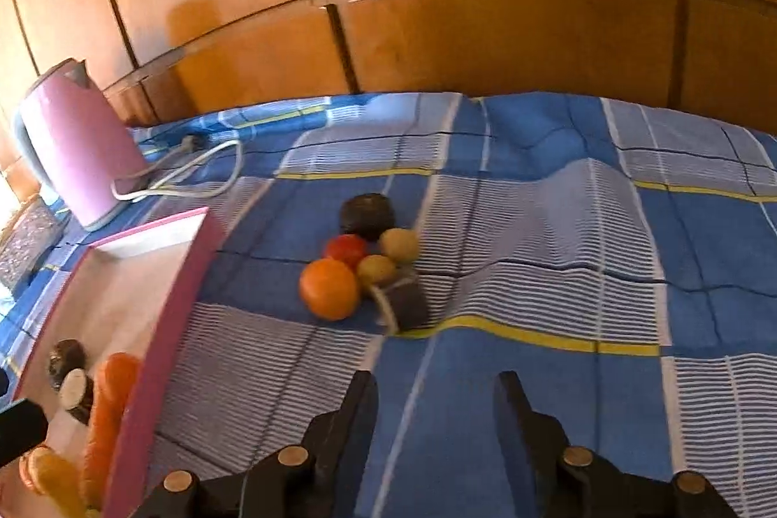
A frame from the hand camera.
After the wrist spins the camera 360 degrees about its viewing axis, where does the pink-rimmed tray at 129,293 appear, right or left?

left

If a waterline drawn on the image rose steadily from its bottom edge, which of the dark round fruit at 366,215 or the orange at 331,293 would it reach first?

the orange

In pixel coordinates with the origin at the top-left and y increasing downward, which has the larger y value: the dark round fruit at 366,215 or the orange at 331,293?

the orange

